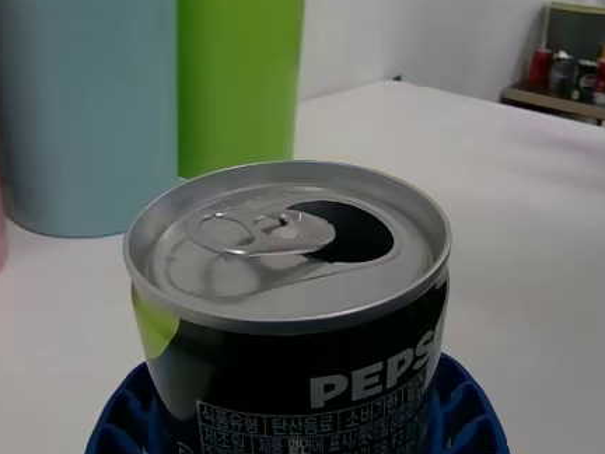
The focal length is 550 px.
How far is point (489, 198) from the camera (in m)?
0.585
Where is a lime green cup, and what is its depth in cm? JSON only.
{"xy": [238, 31], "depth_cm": 51.2}
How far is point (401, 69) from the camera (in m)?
1.103
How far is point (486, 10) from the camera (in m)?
1.335
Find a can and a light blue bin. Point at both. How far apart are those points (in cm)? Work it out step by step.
Can: pixel (586, 74), depth ≈ 152.5 cm
Light blue bin: pixel (81, 72), depth ≈ 40.3 cm
Offset in the image plane ≈ 97.4 cm
Depth offset = 152.5 − 40.3 = 112.2 cm
Total distance = √(offset in the image plane² + depth offset²) = √(97.4² + 112.2²) = 148.6 cm
